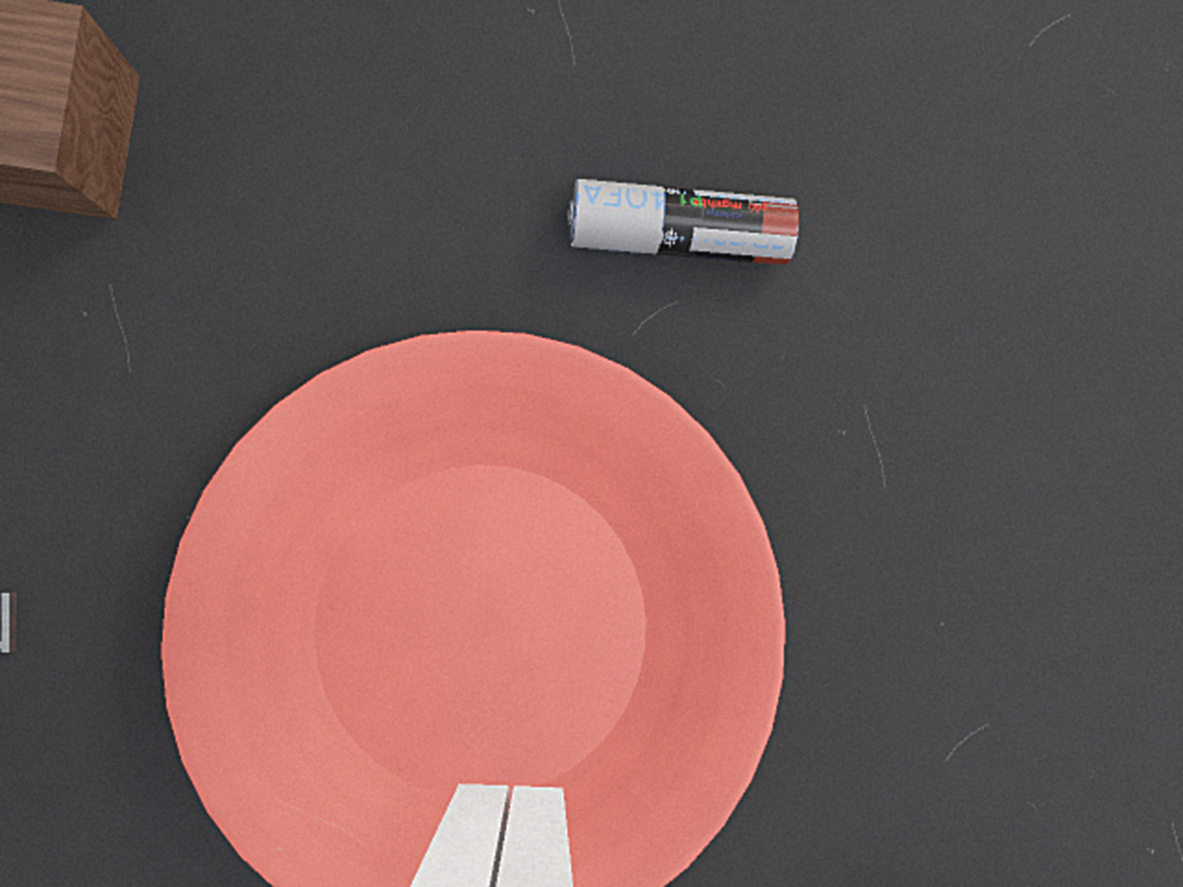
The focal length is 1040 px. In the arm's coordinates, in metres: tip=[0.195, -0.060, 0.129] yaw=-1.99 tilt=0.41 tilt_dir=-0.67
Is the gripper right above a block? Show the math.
Block: pixel (61, 109)
Where the gripper would land: (499, 630)
Gap right in the image ~ -0.123 m
Gap up in the image ~ 0.140 m
Image right, in the arm's axes = (cos(yaw), sin(yaw)) = (cos(-1.99), sin(-1.99)) = (-0.407, -0.913)
Image up, in the arm's axes = (-sin(yaw), cos(yaw)) = (0.913, -0.407)
Move = gap right * image right + gap up * image up = -0.123 * (-0.407, -0.913) + 0.140 * (0.913, -0.407) = (0.178, 0.055) m
Goal = tip + move = (0.195, -0.060) + (0.178, 0.055) = (0.373, -0.005) m
Length of the move = sqrt(0.178**2 + 0.055**2) = 0.186 m
Lined up (within 0.02 m)? 0.186 >= 0.02, so no
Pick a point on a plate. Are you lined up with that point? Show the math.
Plate: pixel (472, 616)
Where the gripper would land: (499, 630)
Gap right in the image ~ -0.008 m
Gap up in the image ~ 0.004 m
Image right, in the arm's axes = (cos(yaw), sin(yaw)) = (cos(-1.99), sin(-1.99)) = (-0.407, -0.913)
Image up, in the arm's axes = (-sin(yaw), cos(yaw)) = (0.913, -0.407)
Move = gap right * image right + gap up * image up = -0.008 * (-0.407, -0.913) + 0.004 * (0.913, -0.407) = (0.007, 0.006) m
Goal = tip + move = (0.195, -0.060) + (0.007, 0.006) = (0.202, -0.054) m
Length of the move = sqrt(0.007**2 + 0.006**2) = 0.009 m
Lined up (within 0.02 m)? 0.009 < 0.02, so yes
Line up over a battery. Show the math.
Battery: pixel (682, 222)
Where the gripper would land: (499, 630)
Gap right in the image ~ 0.051 m
Gap up in the image ~ 0.128 m
Image right, in the arm's axes = (cos(yaw), sin(yaw)) = (cos(-1.99), sin(-1.99)) = (-0.407, -0.913)
Image up, in the arm's axes = (-sin(yaw), cos(yaw)) = (0.913, -0.407)
Move = gap right * image right + gap up * image up = 0.051 * (-0.407, -0.913) + 0.128 * (0.913, -0.407) = (0.096, -0.099) m
Goal = tip + move = (0.195, -0.060) + (0.096, -0.099) = (0.291, -0.159) m
Length of the move = sqrt(0.096**2 + (-0.099)**2) = 0.138 m
Lined up to begin with (within 0.02 m)? 0.138 >= 0.02, so no
